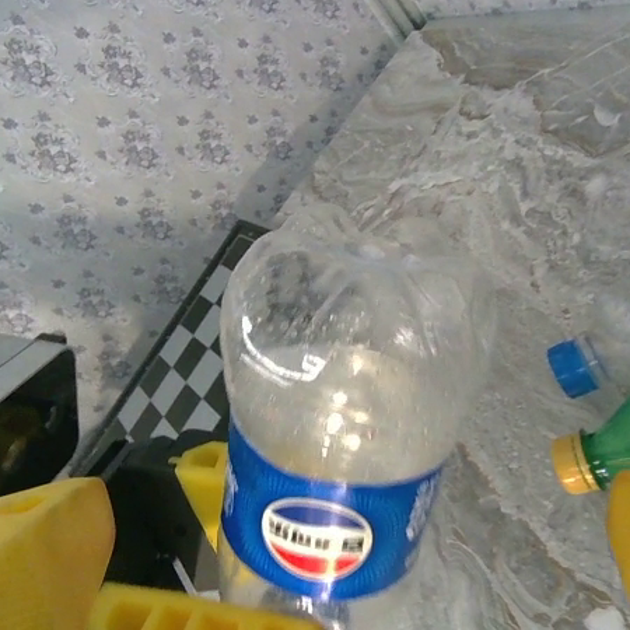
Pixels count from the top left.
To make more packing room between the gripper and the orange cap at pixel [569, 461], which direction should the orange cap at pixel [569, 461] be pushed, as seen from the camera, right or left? right
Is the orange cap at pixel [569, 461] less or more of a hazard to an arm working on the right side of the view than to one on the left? more
